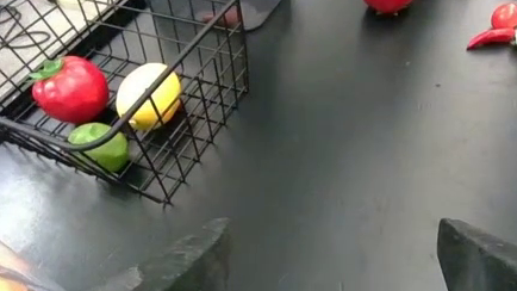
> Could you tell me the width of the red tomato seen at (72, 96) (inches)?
It's about 2.6 inches across.
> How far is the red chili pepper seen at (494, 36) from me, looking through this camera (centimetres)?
The depth is 43.6 centimetres.
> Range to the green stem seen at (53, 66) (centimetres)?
The camera is 38.8 centimetres from the green stem seen at (53, 66).
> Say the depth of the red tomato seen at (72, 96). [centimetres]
The camera is 38.2 centimetres from the red tomato seen at (72, 96).
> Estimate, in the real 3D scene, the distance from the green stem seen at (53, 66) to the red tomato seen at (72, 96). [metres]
Straight line: 0.039 metres.
